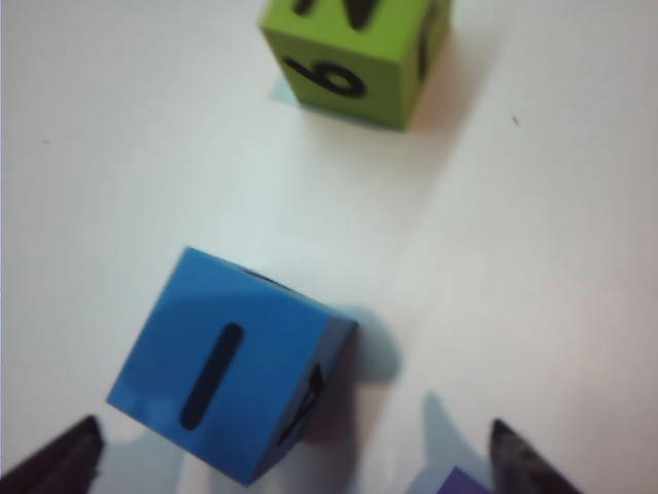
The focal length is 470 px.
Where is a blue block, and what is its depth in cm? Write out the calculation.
Position in the image: (231, 364)
Endpoints: (185, 449), (273, 282)
Apparent size = √((273 − 185)² + (449 − 282)²) = 189 px
Real size ≈ 5.1 cm
Depth = focal length × real size / apparent size = 470 × 5.1 / 189 = 12.7 cm
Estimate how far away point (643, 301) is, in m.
0.16
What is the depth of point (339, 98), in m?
0.18
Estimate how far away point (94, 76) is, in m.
0.22
